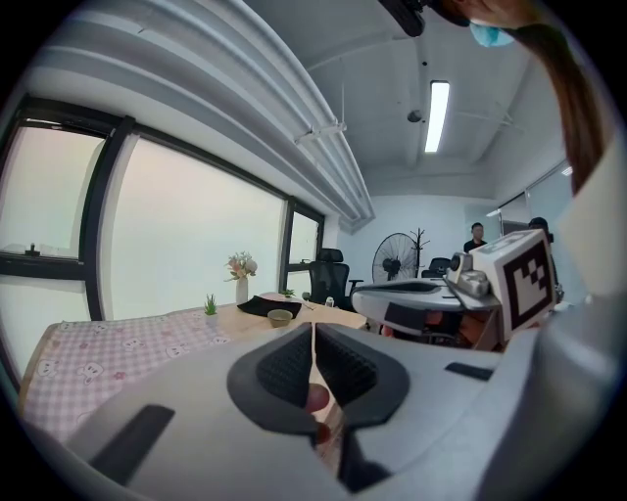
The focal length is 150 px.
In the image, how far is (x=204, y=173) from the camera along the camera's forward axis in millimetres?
936

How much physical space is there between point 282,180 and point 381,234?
243.9 centimetres

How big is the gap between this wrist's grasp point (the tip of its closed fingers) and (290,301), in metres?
0.943

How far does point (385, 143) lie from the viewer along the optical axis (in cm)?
233.0

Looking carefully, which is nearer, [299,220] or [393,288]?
[393,288]

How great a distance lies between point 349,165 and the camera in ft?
4.459

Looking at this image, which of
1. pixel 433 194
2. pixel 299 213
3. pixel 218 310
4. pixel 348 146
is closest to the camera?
pixel 218 310

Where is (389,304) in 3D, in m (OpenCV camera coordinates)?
(0.064, 0.046, 0.113)

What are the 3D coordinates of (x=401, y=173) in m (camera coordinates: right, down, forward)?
(2.015, -1.777, 2.894)

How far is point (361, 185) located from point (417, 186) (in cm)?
203.4

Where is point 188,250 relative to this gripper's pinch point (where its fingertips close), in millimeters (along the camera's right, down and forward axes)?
(-937, -50, 797)

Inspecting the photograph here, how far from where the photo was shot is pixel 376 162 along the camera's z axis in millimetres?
3027

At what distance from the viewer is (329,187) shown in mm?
1923

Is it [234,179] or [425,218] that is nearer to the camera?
[234,179]

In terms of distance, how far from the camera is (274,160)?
1134mm

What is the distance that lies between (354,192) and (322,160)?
854mm

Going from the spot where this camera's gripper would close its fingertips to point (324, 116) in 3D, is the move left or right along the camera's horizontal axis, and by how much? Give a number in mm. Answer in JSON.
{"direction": "right", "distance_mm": 66}

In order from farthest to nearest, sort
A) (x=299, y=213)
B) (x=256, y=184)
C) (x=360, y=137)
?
(x=360, y=137) > (x=299, y=213) > (x=256, y=184)

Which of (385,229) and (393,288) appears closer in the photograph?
(393,288)

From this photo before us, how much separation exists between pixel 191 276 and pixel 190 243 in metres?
0.255

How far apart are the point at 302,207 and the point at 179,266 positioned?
62.64 inches

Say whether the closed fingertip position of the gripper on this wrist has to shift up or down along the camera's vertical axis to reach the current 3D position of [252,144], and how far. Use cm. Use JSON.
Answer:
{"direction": "up", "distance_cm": 84.7}

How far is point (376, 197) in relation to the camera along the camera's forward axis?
10.270 feet

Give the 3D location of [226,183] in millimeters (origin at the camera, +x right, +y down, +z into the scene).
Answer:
(-762, -590, 1123)

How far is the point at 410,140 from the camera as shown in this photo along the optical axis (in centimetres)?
197.6

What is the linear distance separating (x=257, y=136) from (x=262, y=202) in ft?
2.207

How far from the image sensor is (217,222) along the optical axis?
3.589ft
